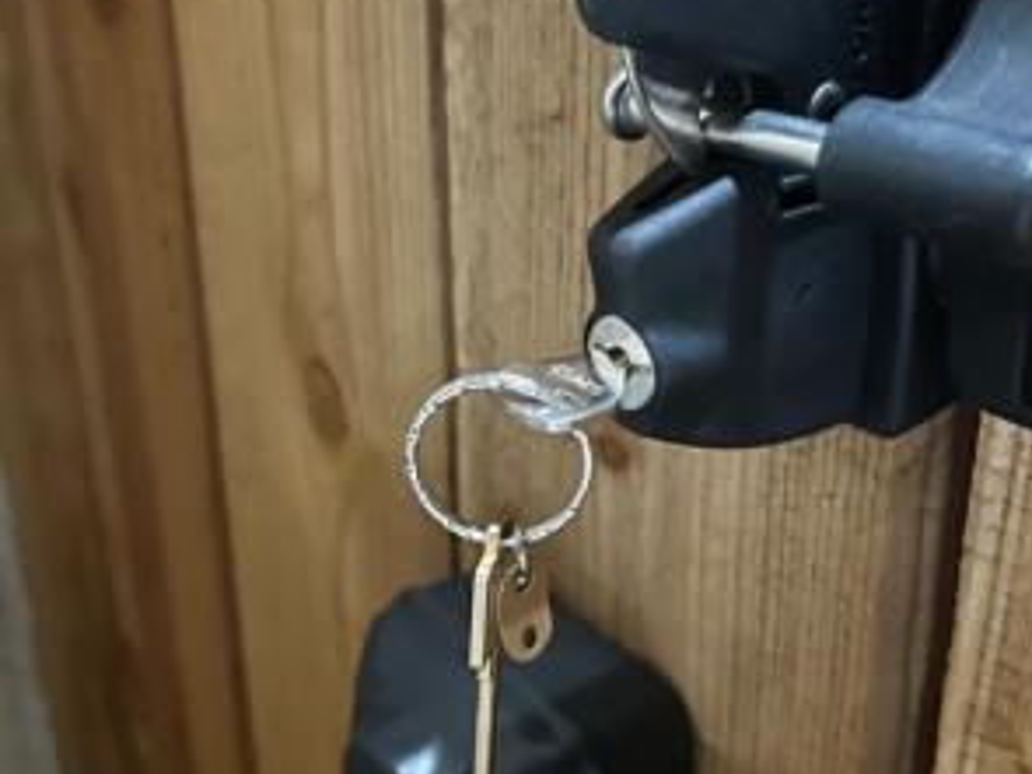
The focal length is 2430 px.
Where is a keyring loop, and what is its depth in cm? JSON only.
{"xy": [453, 397], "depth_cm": 39.3}
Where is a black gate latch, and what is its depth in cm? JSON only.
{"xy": [879, 64], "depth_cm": 36.7}
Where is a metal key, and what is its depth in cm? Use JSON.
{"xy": [488, 660], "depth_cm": 43.6}
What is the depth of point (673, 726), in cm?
47.7
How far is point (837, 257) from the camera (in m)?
0.38
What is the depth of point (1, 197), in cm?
64.9
